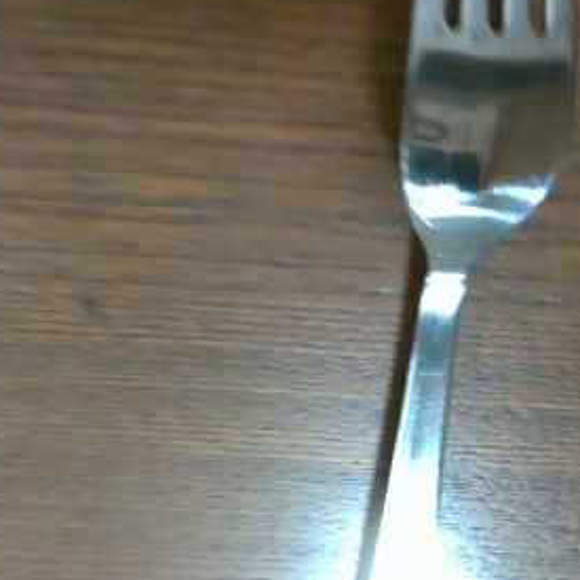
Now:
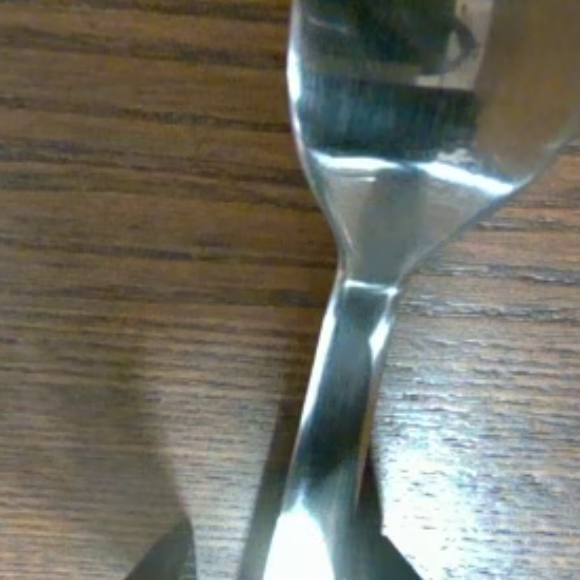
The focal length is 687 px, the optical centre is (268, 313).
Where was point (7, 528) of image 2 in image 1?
[166, 447]
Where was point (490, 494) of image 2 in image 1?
[481, 419]
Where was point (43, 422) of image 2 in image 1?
[197, 372]
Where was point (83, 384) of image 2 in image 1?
[224, 346]
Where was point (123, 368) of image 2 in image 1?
[250, 335]
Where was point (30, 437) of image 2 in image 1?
[188, 382]
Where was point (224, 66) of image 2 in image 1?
[319, 154]
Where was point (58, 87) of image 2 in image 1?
[224, 166]
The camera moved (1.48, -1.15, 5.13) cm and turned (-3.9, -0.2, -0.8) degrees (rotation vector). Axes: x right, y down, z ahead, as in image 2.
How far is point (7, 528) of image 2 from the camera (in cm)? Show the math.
Match in image 1: (166, 447)
Lens distortion: small
With the camera's turn undone = (166, 447) rotated by (3.9, 0.2, 0.8) degrees = (168, 398)
Shift in x = 168 - 7 = 161 px
Pixels from centre = 168 - 268 = -100 px
Depth = (focal length × move right - pixels from centre × move ahead) / shift = (687 × 1.48 - (-100) × 5.13) / 161 = (1016.76 - (-513)) / 161 = 1529.76 / 161 = 9.5 cm
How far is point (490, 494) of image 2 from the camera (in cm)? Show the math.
Match in image 1: (481, 419)
Lens distortion: small
With the camera's turn undone = (481, 419) rotated by (3.9, 0.2, 0.8) degrees = (481, 375)
Shift in y = 375 - 494 = -119 px
Pixels from centre = 375 - 313 = 62 px
Depth = (focal length × move down - pixels from centre × move ahead) / shift = (687 × (-1.15) - 62 × 5.13) / (-119) = (-790.05 - 318.06) / (-119) = -1108.11 / (-119) = 9.3 cm
